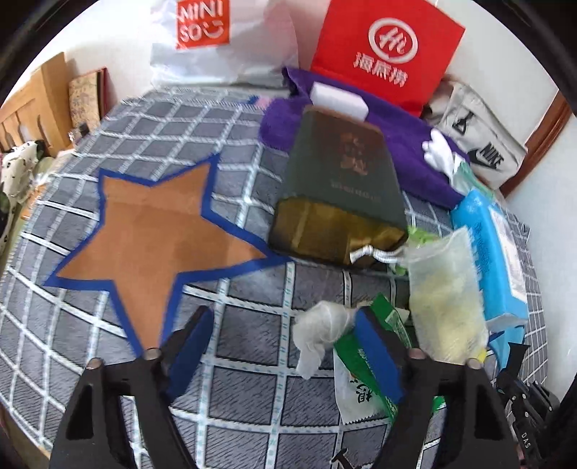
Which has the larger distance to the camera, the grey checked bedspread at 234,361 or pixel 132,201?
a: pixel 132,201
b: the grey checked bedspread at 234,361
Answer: a
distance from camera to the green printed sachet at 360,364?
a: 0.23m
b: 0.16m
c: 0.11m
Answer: c
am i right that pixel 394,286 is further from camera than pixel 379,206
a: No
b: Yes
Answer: b
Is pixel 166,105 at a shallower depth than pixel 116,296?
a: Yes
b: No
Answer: b
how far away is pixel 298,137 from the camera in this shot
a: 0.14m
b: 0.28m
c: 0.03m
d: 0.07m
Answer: a
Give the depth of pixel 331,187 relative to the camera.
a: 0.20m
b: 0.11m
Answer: b
